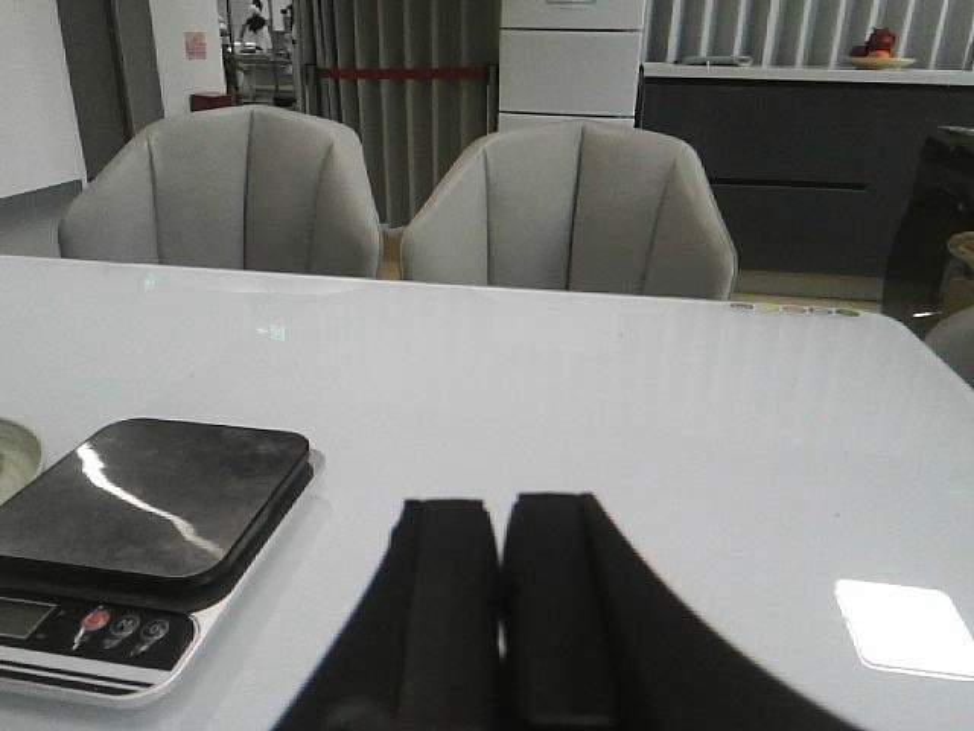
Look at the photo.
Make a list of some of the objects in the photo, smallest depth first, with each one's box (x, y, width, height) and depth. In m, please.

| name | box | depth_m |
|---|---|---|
| black digital kitchen scale | [0, 419, 312, 288] | 0.363 |
| gray upholstered chair | [925, 308, 49, 79] | 0.752 |
| gray upholstered chair | [402, 120, 335, 178] | 1.186 |
| gray upholstered chair | [58, 107, 324, 170] | 1.240 |

